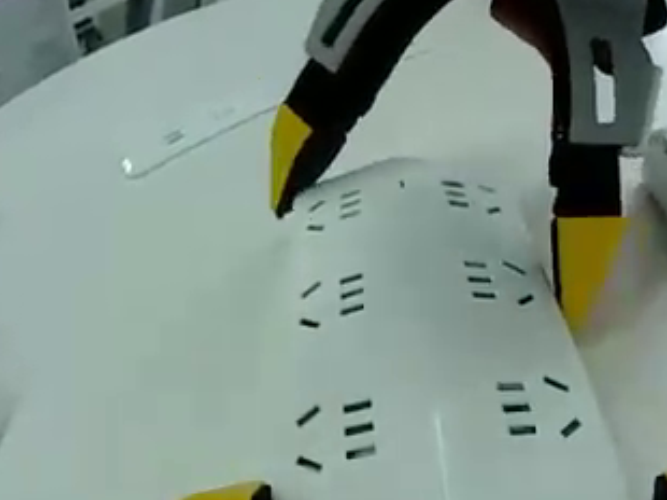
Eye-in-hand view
pixel of the table = (134,360)
